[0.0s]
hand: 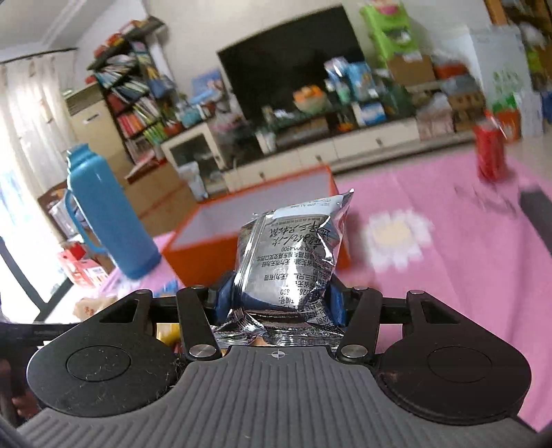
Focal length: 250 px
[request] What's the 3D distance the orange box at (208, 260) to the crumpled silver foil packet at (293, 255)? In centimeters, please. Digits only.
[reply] 29.1
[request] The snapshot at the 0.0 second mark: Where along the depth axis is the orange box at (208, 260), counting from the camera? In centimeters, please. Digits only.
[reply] 38.0
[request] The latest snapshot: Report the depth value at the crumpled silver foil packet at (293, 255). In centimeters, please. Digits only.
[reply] 11.8
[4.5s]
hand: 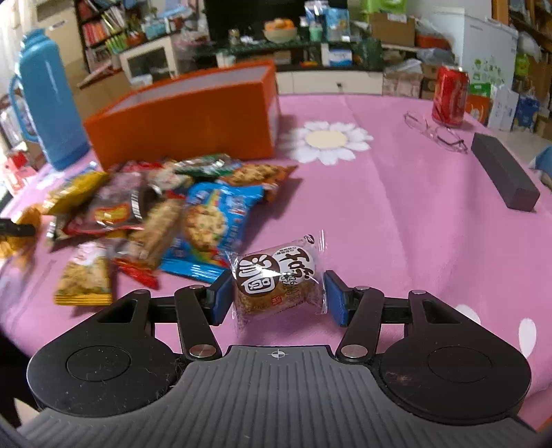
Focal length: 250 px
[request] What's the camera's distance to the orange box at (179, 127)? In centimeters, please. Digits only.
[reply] 29.5
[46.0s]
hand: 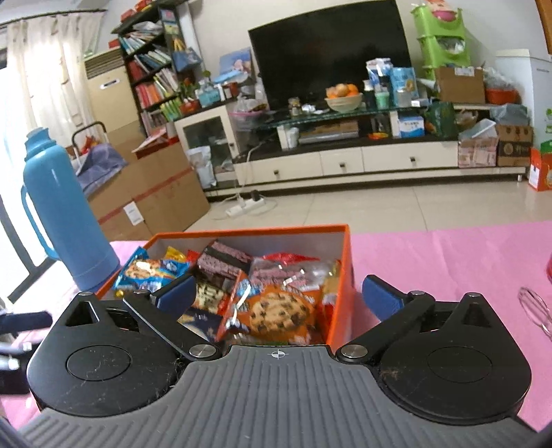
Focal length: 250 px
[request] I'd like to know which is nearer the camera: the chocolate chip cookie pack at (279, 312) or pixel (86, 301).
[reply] pixel (86, 301)
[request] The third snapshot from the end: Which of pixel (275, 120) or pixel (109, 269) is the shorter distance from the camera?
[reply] pixel (109, 269)
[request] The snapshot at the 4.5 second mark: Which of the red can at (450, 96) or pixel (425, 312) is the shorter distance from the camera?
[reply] pixel (425, 312)
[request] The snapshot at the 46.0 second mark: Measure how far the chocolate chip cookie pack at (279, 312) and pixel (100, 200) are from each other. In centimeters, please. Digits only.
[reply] 147.3
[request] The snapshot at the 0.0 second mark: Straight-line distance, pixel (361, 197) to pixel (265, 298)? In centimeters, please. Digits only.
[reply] 44.3
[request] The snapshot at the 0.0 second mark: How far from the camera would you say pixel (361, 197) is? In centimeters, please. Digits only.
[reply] 51.2
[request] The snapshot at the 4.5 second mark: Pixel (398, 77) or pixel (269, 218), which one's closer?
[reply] pixel (269, 218)
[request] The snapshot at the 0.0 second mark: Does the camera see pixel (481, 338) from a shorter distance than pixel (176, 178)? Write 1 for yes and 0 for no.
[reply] 1
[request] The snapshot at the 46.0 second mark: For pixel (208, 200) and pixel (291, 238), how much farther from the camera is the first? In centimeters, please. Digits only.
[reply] 157.1
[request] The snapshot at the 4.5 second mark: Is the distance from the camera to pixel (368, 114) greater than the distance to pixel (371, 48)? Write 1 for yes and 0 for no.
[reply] 0
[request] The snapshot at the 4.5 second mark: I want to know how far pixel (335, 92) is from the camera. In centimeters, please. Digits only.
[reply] 145.4
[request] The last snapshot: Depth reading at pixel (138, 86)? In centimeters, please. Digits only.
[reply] 194.2
